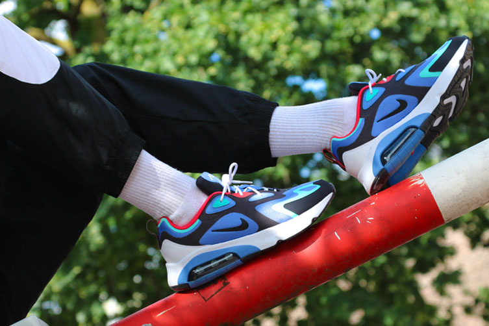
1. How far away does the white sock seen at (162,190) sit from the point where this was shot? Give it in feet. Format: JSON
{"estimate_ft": 4.5}
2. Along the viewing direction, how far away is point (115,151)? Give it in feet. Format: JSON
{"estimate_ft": 4.3}
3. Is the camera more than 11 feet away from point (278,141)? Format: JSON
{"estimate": false}
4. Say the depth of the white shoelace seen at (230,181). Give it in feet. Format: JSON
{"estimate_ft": 4.7}
